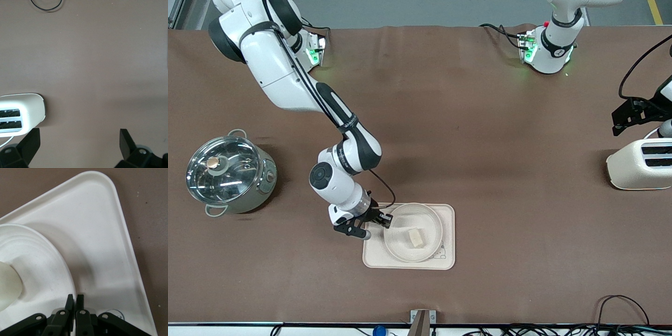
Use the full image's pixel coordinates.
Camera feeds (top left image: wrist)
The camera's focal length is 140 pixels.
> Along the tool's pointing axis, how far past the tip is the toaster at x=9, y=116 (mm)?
around 332 mm
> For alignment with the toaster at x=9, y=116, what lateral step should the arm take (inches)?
11.1 in left
